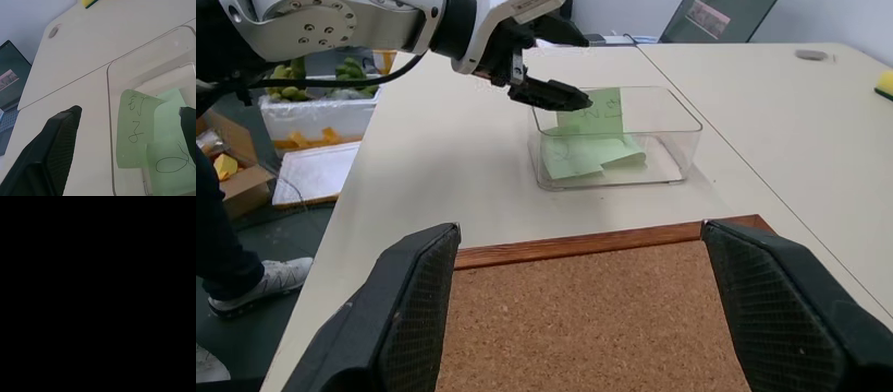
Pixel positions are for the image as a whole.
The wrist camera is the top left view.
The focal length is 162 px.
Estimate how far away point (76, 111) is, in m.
0.094
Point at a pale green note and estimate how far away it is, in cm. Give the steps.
Location: (136, 129)
Edges: (121, 168), (144, 94)
Apparent size = √((144 - 121)² + (168 - 94)²) = 77 px
Real size ≈ 8.8 cm
Depth = focal length × real size / apparent size = 162 × 8.8 / 77 = 18.5 cm
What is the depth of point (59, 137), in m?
0.067
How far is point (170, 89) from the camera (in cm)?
21.1
